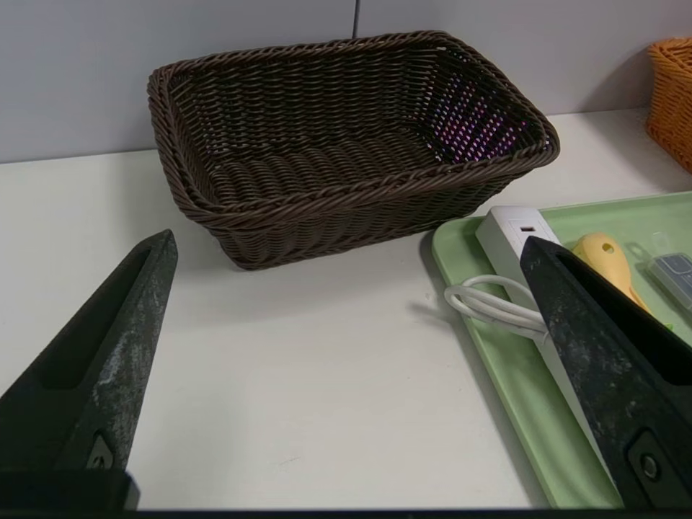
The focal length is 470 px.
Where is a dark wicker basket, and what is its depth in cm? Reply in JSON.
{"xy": [339, 143], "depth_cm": 48.4}
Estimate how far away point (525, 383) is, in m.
0.326
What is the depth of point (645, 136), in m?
0.535
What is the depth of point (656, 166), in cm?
50.0
